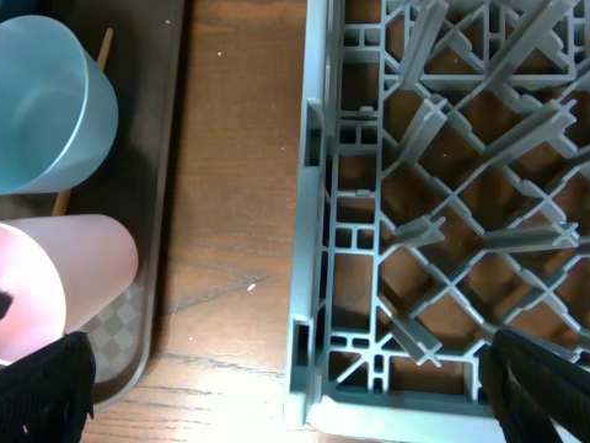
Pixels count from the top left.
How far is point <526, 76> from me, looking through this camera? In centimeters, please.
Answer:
24.9cm.
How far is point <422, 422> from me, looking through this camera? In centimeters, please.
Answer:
22.3cm.
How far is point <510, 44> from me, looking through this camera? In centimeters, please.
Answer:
21.9cm.
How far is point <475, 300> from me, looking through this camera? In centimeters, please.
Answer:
25.6cm.
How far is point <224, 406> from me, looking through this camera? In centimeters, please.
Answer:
26.5cm.
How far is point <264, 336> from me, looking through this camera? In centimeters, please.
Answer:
26.7cm.
